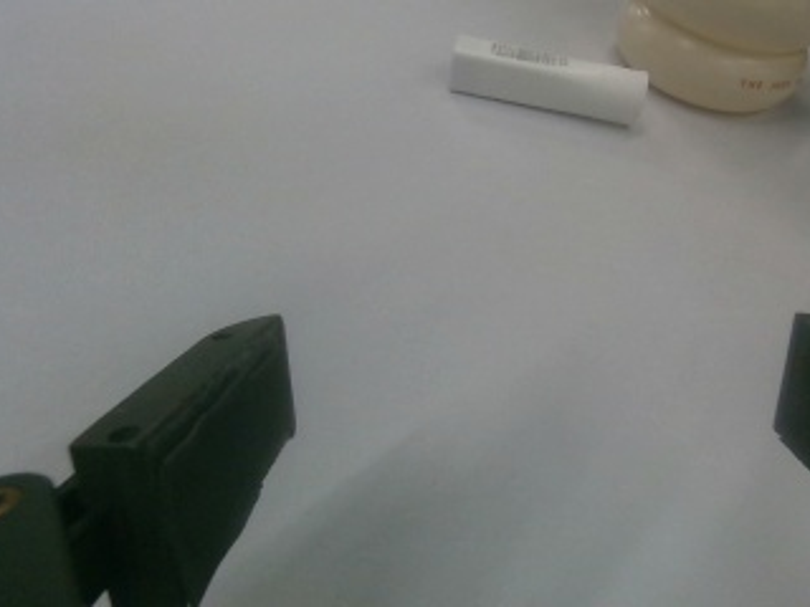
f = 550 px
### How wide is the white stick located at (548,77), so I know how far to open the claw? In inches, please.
about 0.9 in

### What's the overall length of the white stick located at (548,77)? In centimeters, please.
about 8.7 cm

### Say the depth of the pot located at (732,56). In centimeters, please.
about 25.9 cm

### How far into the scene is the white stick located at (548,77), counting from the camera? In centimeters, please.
about 24.4 cm

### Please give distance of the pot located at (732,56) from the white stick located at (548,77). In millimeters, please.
about 93 mm

